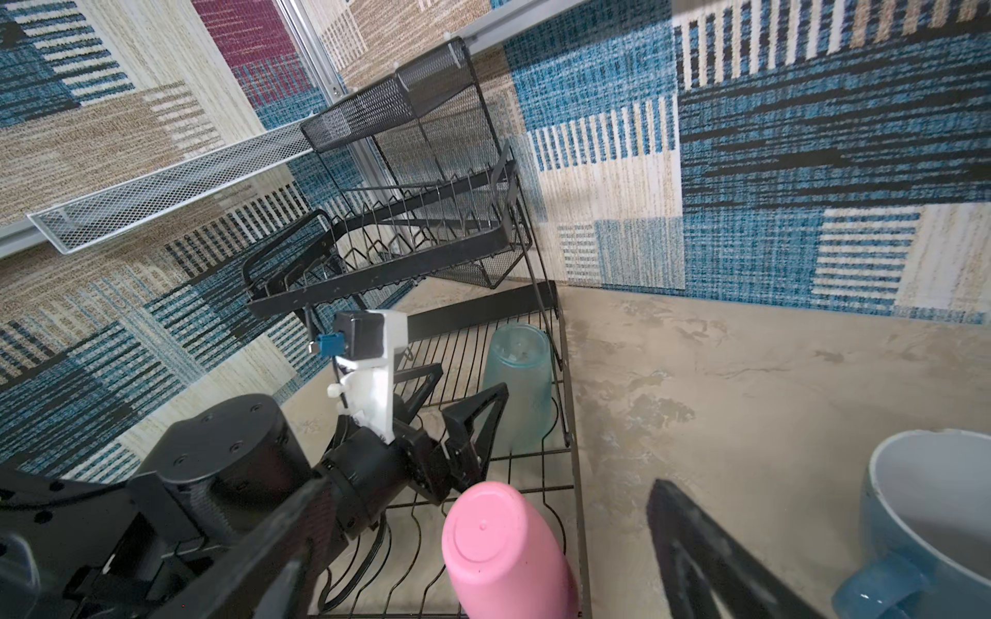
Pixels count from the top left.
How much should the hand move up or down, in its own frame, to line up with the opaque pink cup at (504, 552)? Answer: 13.0 cm down
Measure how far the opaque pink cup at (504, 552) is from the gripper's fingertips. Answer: 14.5 cm
